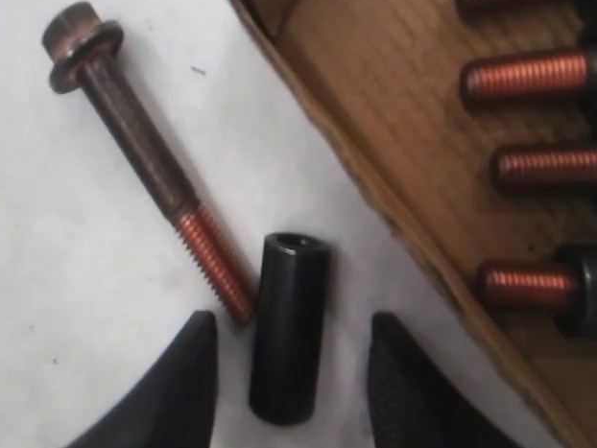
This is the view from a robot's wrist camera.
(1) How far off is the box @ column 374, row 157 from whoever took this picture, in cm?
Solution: about 11.5 centimetres
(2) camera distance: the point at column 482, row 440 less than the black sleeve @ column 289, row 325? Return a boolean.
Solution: true
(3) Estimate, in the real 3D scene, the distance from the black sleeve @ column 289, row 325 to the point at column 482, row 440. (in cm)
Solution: about 4.8 centimetres
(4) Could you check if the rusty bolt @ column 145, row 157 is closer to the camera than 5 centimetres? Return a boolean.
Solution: false
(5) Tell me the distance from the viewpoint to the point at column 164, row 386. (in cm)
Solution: about 8.0 centimetres
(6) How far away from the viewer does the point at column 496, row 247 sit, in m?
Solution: about 0.113 metres
